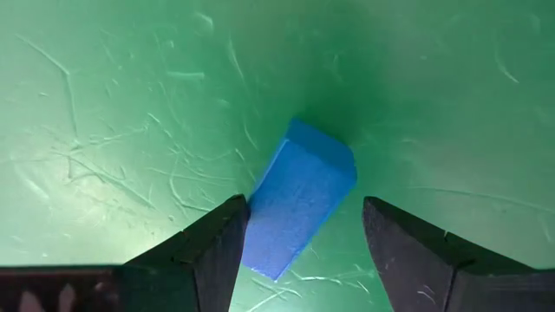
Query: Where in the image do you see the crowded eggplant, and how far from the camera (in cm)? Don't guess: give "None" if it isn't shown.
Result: None
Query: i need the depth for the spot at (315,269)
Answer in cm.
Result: 14.6 cm.
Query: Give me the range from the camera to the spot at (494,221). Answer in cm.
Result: 12.3 cm.
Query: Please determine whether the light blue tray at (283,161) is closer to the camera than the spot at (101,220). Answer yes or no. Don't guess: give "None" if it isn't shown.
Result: None
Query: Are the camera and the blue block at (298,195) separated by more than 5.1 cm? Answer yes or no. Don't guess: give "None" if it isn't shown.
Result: Yes.
